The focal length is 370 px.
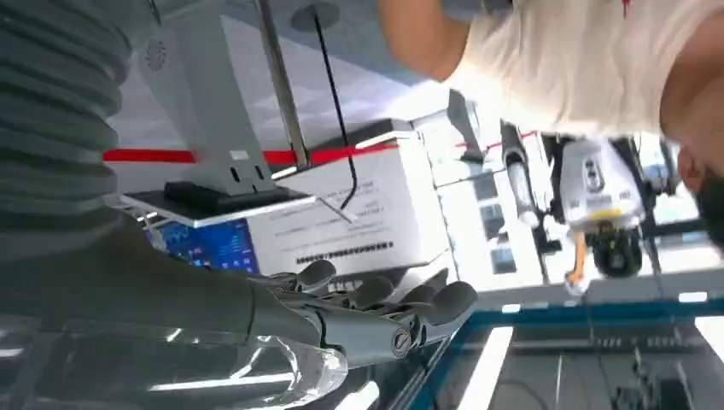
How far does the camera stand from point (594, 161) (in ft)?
4.80

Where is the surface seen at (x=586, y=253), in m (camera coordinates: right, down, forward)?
(0.964, 0.197, 1.582)

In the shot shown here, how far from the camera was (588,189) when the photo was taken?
4.835ft

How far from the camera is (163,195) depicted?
3.504ft

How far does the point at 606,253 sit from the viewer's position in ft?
5.22

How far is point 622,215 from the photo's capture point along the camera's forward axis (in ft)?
4.76

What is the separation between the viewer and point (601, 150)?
1.46 meters

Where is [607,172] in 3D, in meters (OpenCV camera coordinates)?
(0.963, -0.140, 1.441)

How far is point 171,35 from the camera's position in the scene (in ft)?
3.51

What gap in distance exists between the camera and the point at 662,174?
4.809 ft

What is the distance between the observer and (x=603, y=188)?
1448 millimetres

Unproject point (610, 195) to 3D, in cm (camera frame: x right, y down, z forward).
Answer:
(97.2, -4.9, 144.0)
